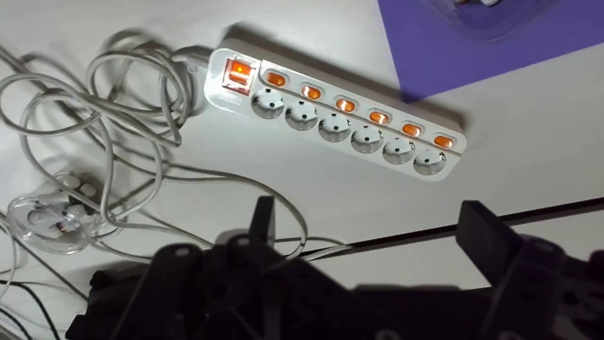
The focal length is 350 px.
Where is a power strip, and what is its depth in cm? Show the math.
Location: (261, 86)
Opposite edges: (208, 66), (459, 158)
Span in the image = √((459 - 208)² + (158 - 66)²) = 267 px
Actual span ≈ 31.3 cm
Depth = focal length × actual span / span in the image = 350 × 31.3 / 267 = 41.0 cm
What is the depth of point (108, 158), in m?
0.49
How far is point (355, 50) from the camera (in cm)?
39.4
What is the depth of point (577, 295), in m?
0.11
